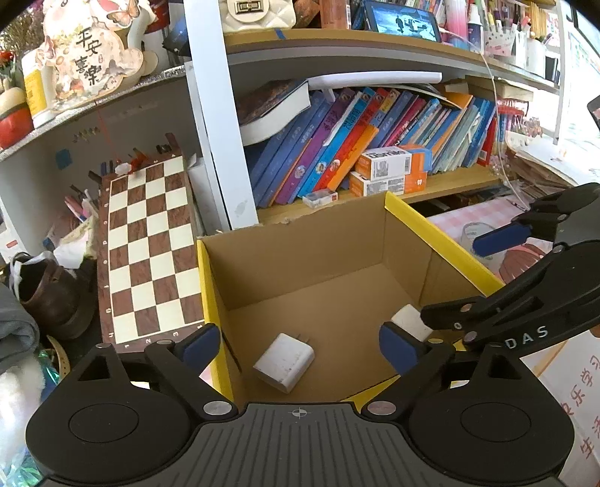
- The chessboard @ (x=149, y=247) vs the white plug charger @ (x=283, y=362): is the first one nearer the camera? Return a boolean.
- False
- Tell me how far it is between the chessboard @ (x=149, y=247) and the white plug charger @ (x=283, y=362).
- 215 millimeters.
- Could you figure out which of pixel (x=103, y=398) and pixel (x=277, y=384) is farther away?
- Pixel (x=277, y=384).
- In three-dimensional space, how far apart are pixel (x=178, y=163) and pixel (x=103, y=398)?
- 384 millimeters.
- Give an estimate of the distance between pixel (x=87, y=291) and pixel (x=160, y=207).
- 155 millimeters.
